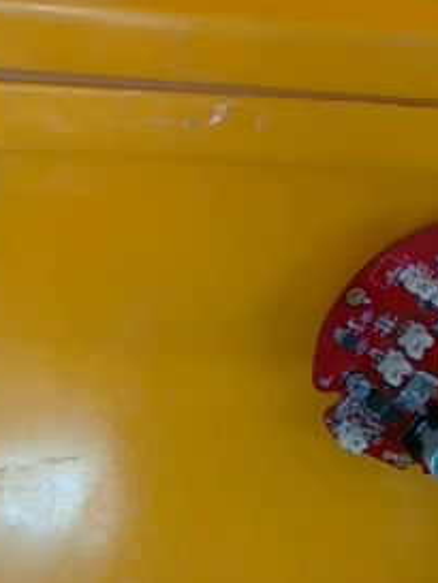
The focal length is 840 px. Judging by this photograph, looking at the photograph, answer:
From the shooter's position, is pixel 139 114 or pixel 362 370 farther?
pixel 362 370

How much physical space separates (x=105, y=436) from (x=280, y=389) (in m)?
0.06

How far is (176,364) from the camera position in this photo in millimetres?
277

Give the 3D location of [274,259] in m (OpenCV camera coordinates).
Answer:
(0.017, -0.010, 0.263)

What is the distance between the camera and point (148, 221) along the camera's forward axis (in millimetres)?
256

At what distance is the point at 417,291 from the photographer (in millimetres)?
252

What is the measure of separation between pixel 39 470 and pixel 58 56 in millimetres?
164

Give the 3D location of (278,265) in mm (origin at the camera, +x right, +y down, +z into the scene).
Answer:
(19, -8, 264)

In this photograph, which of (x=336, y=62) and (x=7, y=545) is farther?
(x=7, y=545)

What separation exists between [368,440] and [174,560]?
87 millimetres

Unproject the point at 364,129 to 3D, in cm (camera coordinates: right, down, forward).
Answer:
(3.2, -3.6, 18.3)

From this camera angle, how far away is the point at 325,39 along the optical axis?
17.4 centimetres

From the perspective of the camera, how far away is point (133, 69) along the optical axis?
176 mm

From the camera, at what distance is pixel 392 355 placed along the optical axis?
0.26 meters

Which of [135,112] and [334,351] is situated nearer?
[135,112]

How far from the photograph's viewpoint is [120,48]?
174 mm

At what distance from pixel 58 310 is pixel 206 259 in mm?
50

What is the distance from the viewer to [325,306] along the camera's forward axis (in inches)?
10.66

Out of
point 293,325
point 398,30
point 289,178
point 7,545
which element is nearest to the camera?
point 398,30

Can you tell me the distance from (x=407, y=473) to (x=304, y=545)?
46 millimetres

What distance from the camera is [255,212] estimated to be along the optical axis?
257mm

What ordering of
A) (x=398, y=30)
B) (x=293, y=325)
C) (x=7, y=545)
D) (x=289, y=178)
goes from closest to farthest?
(x=398, y=30), (x=289, y=178), (x=293, y=325), (x=7, y=545)

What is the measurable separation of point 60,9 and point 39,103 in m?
0.02
